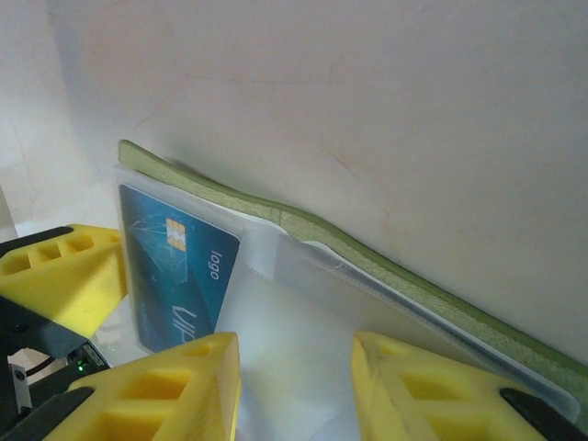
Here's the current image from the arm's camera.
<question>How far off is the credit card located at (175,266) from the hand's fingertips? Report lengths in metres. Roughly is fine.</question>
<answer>Around 0.06 m.</answer>
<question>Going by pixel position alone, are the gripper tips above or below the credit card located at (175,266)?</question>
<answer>Below.</answer>
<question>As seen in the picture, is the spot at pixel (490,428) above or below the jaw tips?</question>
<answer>Below.</answer>
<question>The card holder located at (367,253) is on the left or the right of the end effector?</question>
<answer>Right.</answer>
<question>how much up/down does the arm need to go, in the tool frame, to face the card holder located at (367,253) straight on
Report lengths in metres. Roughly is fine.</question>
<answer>Up by 0.02 m.</answer>
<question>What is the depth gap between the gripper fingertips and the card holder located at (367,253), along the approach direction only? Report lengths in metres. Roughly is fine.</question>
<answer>Around 0.01 m.</answer>
